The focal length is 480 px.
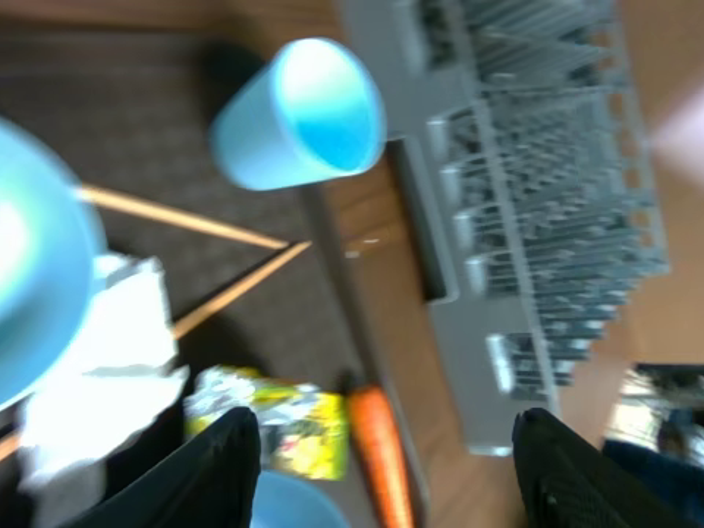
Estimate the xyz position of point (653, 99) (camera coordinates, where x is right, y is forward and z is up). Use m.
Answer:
(0.482, 0.720, 0.265)

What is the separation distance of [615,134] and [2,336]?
0.788m

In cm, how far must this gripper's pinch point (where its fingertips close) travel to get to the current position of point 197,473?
3.9

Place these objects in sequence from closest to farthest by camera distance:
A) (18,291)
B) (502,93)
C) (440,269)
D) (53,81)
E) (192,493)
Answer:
(192,493)
(18,291)
(53,81)
(440,269)
(502,93)

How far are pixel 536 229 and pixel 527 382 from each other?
24.9cm

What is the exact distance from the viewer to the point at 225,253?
305 mm

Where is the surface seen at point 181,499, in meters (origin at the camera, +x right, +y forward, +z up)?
(-0.022, 0.063, -0.030)

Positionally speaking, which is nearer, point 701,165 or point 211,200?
point 701,165

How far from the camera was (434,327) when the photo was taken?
1.447 feet

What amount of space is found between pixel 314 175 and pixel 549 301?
412mm

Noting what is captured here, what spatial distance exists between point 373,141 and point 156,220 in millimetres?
133

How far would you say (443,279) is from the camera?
16.51 inches

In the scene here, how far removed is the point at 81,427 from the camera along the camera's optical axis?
0.715 feet

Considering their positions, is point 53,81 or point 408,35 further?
point 408,35

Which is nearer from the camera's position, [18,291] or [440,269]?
[18,291]

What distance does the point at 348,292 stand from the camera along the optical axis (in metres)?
0.371

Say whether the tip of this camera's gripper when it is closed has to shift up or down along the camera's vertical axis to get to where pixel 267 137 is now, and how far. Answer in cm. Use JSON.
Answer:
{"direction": "up", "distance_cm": 10.1}

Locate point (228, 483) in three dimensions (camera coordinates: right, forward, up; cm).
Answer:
(-2.0, 7.8, -3.5)

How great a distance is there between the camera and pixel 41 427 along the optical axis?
0.208 meters

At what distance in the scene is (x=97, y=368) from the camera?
0.747 ft

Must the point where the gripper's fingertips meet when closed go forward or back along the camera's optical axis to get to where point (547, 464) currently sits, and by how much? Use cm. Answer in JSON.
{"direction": "back", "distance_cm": 1.8}

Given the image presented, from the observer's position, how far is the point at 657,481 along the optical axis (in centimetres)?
98.9

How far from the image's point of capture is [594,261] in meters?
0.640

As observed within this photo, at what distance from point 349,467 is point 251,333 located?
128 mm

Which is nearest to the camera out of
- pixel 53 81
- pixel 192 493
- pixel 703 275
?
pixel 192 493

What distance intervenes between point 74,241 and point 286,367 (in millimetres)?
156

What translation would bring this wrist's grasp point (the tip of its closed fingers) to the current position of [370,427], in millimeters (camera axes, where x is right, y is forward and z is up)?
(7, 245, -83)
